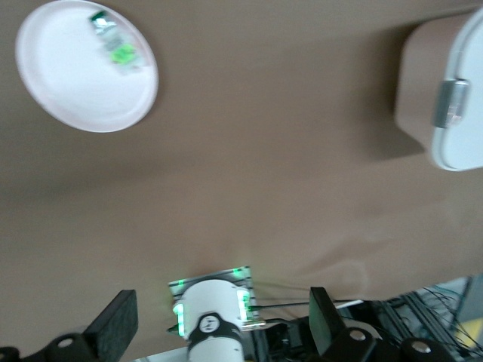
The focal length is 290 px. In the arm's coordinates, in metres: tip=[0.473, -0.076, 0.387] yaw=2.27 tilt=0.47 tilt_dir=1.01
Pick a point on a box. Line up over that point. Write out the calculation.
Box: at (460, 98)
Where the gripper would land: (200, 105)
Error right in the image ≈ 0.350 m
Error up in the image ≈ 0.029 m
Image right, in the arm's axes = (cos(yaw), sin(yaw)) = (cos(2.27), sin(2.27)) = (-0.644, 0.765)
Image up, in the arm's axes = (-sin(yaw), cos(yaw)) = (-0.765, -0.644)
Move = error right × image right + error up × image up = 0.350 × (-0.644, 0.765) + 0.029 × (-0.765, -0.644) = (-0.248, 0.249) m
Goal = tip + move = (0.473, -0.076) + (-0.248, 0.249) = (0.225, 0.173) m
Distance to move = √((-0.248)² + 0.249²) = 0.351 m
Lined up before moving (within 0.02 m)? 0.351 ≥ 0.02, so no
